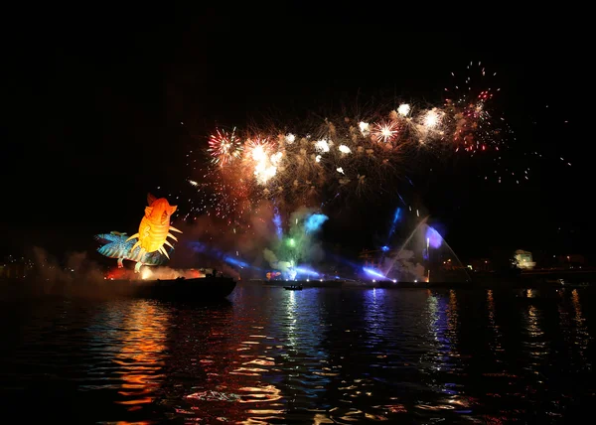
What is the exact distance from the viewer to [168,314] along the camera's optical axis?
44969mm

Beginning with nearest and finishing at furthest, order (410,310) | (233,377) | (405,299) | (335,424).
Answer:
(335,424) → (233,377) → (410,310) → (405,299)

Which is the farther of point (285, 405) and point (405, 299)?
point (405, 299)

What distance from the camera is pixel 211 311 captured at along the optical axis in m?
49.5

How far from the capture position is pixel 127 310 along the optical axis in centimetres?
4938

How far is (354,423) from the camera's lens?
11.1 metres

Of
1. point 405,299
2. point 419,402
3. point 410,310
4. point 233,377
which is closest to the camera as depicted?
point 419,402

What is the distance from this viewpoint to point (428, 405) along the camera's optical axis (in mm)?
12773

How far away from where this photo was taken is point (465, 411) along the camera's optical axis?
12.3 metres

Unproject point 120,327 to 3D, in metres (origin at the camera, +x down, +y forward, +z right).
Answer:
(7.94, 32.38, -12.28)

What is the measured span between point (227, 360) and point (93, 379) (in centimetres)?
537

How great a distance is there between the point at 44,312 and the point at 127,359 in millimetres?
30672

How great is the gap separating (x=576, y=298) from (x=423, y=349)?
5731 centimetres

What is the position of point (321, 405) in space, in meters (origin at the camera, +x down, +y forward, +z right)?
(5.22, 12.62, 0.63)

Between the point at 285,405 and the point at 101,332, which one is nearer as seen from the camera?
the point at 285,405

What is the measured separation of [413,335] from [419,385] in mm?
13951

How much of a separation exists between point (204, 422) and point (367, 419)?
3921 millimetres

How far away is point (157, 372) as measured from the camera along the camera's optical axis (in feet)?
55.7

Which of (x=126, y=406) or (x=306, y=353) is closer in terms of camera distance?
(x=126, y=406)

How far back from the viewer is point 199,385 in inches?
589

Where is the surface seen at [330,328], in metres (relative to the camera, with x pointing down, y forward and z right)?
(8.04, 32.50, 2.24)

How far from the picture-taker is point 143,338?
2662 cm

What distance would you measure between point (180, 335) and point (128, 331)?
13.8 feet
